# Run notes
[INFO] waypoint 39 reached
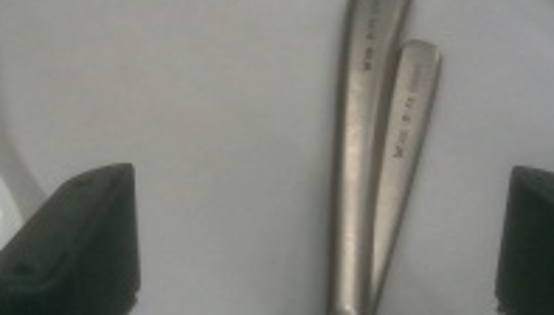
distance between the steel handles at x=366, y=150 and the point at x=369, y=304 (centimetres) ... 4.1
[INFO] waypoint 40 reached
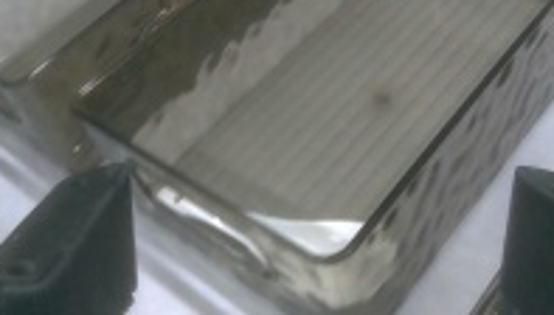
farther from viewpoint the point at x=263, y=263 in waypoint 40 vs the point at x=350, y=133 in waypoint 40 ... point at x=350, y=133 in waypoint 40
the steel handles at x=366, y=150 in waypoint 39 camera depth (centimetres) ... 16.3
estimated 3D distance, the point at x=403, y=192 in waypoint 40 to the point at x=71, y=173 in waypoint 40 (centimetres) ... 21.7
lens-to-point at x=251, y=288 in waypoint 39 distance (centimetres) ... 15.6
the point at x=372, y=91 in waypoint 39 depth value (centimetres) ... 16.7
